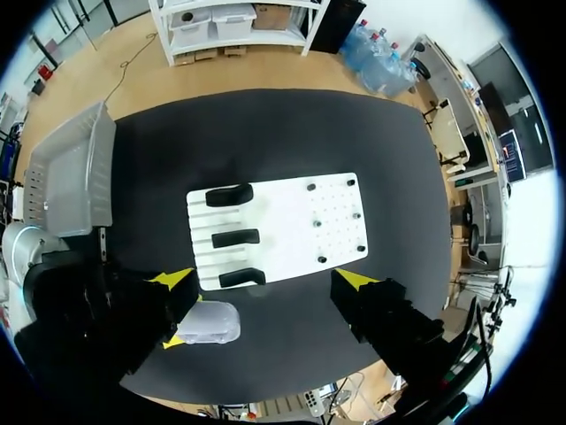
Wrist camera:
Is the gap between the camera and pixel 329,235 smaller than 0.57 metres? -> yes
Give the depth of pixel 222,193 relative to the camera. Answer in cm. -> It's roughly 25.6 centimetres from the lens.
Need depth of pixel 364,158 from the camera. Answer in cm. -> That's 33.8 centimetres.
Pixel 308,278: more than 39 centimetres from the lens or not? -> no
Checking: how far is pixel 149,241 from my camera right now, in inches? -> Its depth is about 10.2 inches.
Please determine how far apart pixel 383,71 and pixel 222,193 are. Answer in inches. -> Estimated: 64.7 inches.
